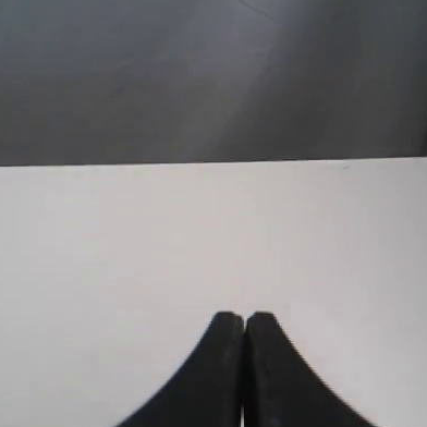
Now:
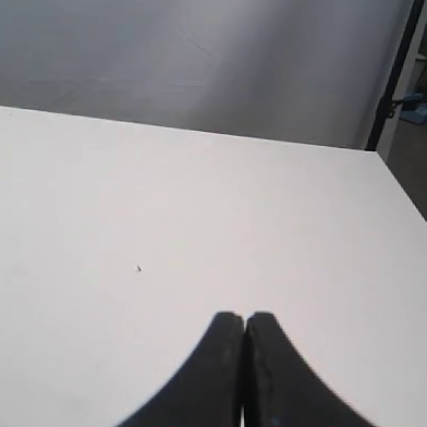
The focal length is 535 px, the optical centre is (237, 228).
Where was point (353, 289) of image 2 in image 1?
out of view
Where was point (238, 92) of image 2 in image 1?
[304, 55]
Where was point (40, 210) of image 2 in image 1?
[112, 320]
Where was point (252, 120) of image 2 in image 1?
[323, 81]
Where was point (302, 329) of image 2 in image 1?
out of view
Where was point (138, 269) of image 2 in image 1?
hidden
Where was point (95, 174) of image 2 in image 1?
[160, 256]
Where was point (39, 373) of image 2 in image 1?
out of view
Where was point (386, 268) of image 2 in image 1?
out of view
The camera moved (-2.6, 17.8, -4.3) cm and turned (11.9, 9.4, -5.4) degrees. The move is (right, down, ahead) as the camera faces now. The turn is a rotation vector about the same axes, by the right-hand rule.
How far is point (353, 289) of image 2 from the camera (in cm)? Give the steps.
Same point in image 1: out of view, so can't triangulate
Depth ~ 45.7 cm
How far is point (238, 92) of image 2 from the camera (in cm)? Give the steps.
Same point in image 1: (304, 55)
Lens distortion: small
Without the rotation = (304, 55) rotated by (-11.9, -9.4, 5.4) degrees = (225, 175)
Shift in y = 175 - 92 = 83 px
Pixels from centre = 175 - 228 = -53 px
Depth = (focal length * move down - pixels from centre * move ahead) / shift = (535 * 17.8 - (-53) * (-4.3)) / 83 = (9523 - 227.9) / 83 = 9295.1 / 83 = 112.0 cm
